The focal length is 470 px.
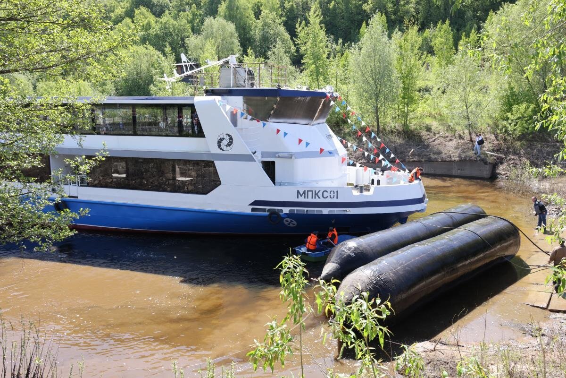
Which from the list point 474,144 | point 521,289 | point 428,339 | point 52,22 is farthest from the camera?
point 474,144

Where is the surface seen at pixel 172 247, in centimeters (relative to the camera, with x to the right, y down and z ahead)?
(-348, 185, 1474)

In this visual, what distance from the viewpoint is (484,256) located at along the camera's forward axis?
11.4 metres

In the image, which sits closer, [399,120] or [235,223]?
[235,223]

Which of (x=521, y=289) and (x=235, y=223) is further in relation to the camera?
(x=235, y=223)

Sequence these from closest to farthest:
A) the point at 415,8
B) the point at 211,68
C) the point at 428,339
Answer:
the point at 428,339 → the point at 211,68 → the point at 415,8

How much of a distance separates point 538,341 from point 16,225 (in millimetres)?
8711

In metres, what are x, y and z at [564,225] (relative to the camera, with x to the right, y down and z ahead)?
(3.61, 0.47, 5.99)

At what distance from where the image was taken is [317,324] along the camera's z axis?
31.1ft

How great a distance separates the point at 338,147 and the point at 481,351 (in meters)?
10.3

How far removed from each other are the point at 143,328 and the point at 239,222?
18.4 ft

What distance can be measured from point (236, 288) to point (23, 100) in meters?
6.45

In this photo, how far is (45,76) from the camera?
8133mm

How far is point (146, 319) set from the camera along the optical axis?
1007cm

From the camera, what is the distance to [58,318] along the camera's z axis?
1018 centimetres

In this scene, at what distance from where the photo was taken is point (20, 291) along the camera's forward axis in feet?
38.4

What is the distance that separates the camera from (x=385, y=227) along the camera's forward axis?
1474 centimetres

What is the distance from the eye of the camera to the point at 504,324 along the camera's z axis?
9180 millimetres

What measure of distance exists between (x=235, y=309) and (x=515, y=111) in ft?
75.5

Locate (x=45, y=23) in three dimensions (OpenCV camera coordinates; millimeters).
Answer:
(-3647, -2527, 7156)

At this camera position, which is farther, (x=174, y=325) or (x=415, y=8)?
(x=415, y=8)

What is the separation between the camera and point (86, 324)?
989 centimetres

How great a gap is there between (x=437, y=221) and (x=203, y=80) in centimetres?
924
